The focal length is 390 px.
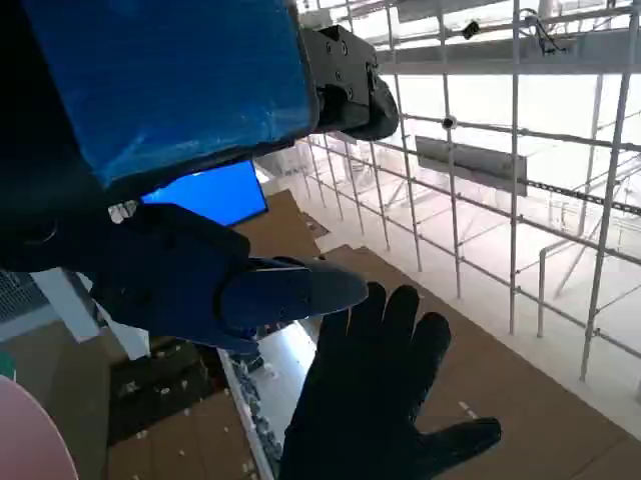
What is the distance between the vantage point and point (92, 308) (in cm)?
103.6

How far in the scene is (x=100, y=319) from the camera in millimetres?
1048

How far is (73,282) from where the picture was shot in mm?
976

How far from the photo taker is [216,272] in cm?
9.0

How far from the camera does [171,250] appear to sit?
8.6 cm
